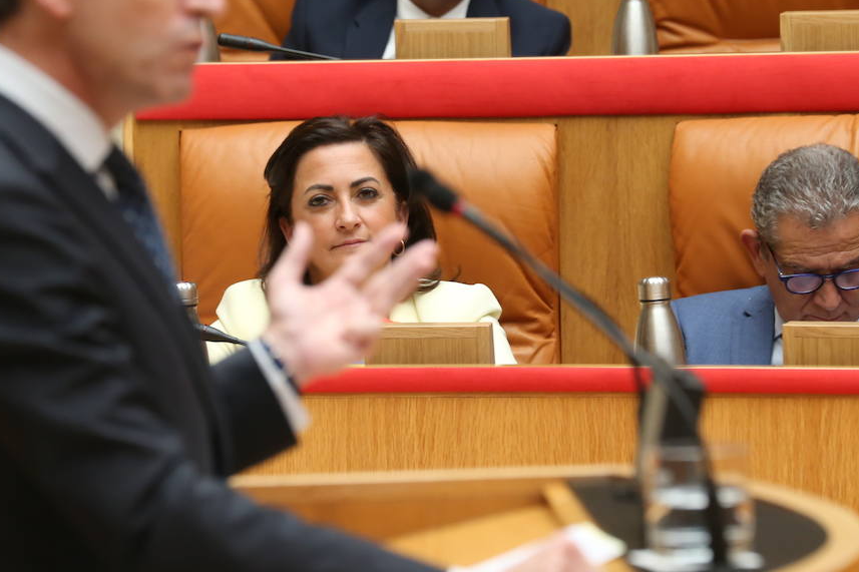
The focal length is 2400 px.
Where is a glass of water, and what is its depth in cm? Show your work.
Pixel: (690, 506)
Edges: (689, 444), (703, 568)
Span in pixels = sqrt((703 - 689)^2 + (568 - 444)^2) = 125 px
Actual span: about 12.1 cm
Depth = focal length * actual span / span in pixels = 2400 * 12.1 / 125 = 232.3 cm
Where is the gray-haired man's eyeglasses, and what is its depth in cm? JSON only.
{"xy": [821, 276], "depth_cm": 379.6}
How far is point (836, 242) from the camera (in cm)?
379.8
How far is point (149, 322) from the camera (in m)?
2.371
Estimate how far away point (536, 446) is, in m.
3.504
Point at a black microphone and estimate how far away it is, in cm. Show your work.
Pixel: (663, 372)
Edges: (420, 167), (729, 556)
Span in pixels = sqrt((729 - 420)^2 + (556 - 167)^2) = 497 px
Actual span: about 49.6 cm
Depth = focal length * actual span / span in pixels = 2400 * 49.6 / 497 = 239.5 cm
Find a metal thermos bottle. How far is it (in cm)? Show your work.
Pixel: (659, 322)
Edges: (649, 276), (671, 365)
Span in pixels = sqrt((671 - 649)^2 + (365 - 276)^2) = 92 px
Actual span: about 13.9 cm
Depth = focal length * actual span / span in pixels = 2400 * 13.9 / 92 = 362.6 cm
